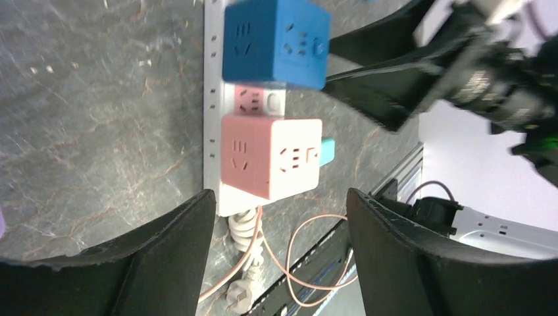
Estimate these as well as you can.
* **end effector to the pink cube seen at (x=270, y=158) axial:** 4.8 centimetres
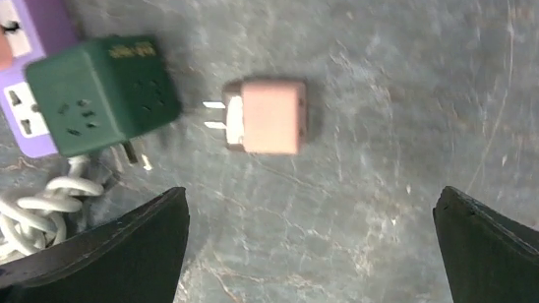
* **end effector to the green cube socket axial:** 8.4 centimetres
